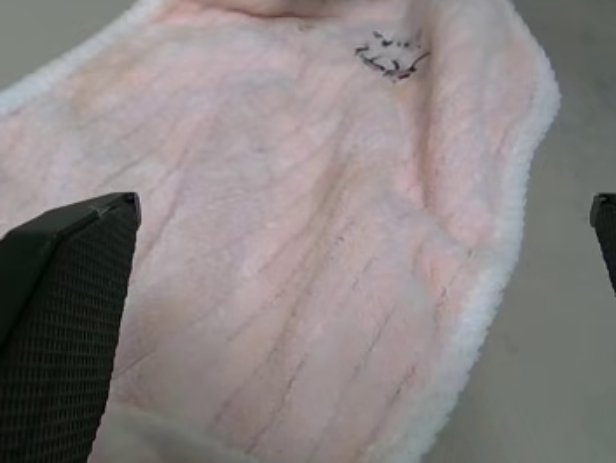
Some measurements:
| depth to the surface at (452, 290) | 19 centimeters. |
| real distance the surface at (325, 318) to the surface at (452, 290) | 4 centimeters. |
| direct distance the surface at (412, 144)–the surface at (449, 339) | 8 centimeters. |
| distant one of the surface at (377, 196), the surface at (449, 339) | The surface at (377, 196). |
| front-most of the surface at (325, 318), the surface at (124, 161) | The surface at (325, 318). |
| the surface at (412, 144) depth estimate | 24 centimeters. |
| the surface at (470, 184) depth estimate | 22 centimeters. |
